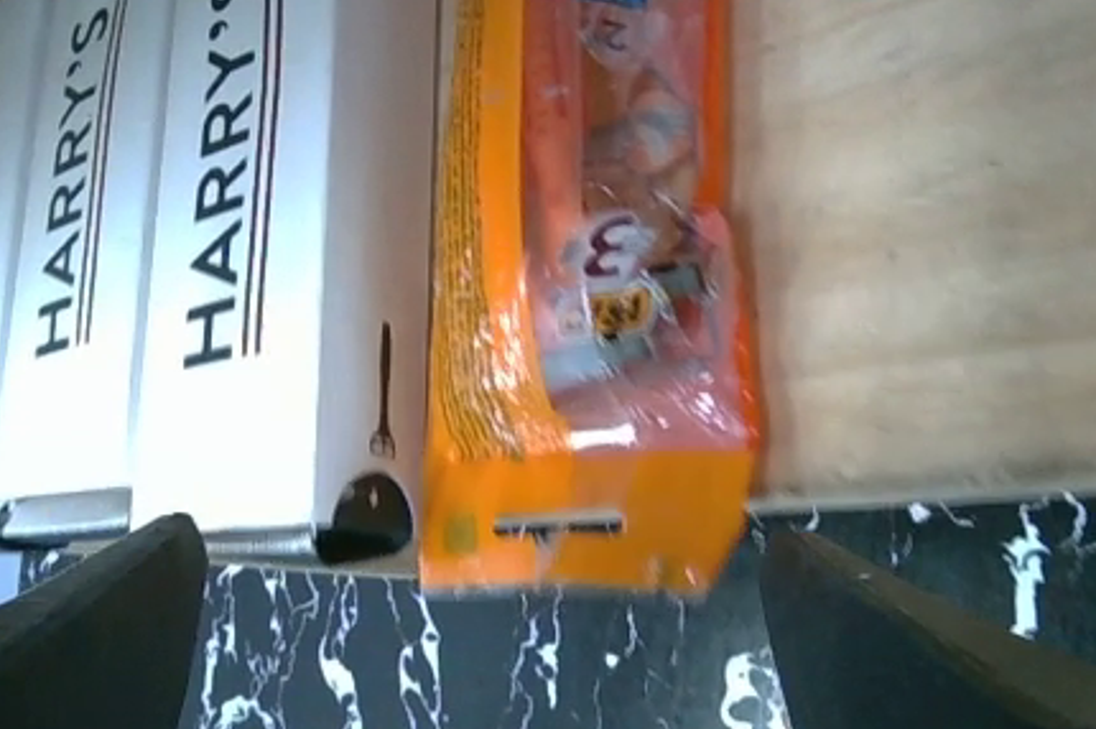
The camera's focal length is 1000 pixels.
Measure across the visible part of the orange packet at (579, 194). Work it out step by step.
Physical span ≈ 5.5 cm
Opposite edges: (440, 193), (728, 196)
Span in pixels = √((728 - 440)² + (196 - 193)²) = 288 px
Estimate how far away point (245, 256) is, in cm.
20.7
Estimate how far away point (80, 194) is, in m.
0.251
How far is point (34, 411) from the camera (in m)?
0.247
